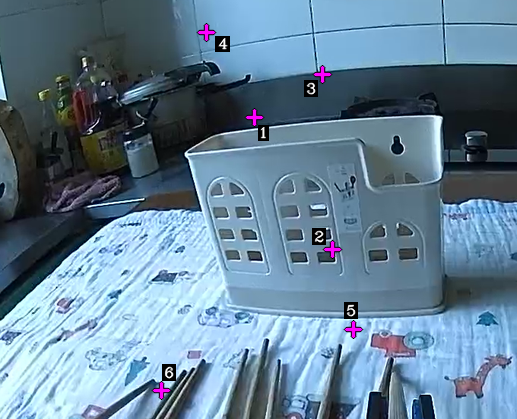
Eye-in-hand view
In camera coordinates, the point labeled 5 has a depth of three hundred forty-seven millimetres.
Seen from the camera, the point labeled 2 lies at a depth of three hundred forty-nine millimetres.
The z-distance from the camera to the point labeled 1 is one thousand two hundred eighty-nine millimetres.
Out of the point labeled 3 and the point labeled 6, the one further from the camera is the point labeled 3.
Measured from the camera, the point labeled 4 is one thousand two hundred seventy-eight millimetres away.
